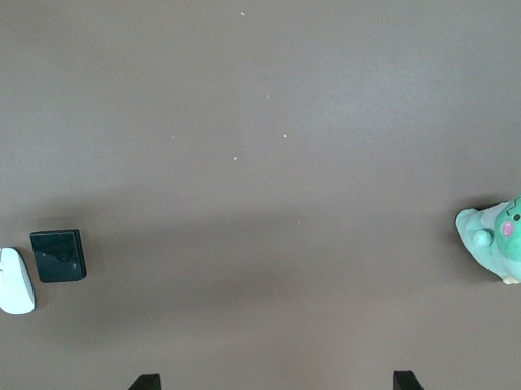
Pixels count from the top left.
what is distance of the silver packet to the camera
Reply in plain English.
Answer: I don't see a silver packet.
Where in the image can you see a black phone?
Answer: There isn't a black phone in this view.
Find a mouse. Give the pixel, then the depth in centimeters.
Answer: (9, 280), 61.8 cm
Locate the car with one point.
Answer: No car in view, so I can't say.
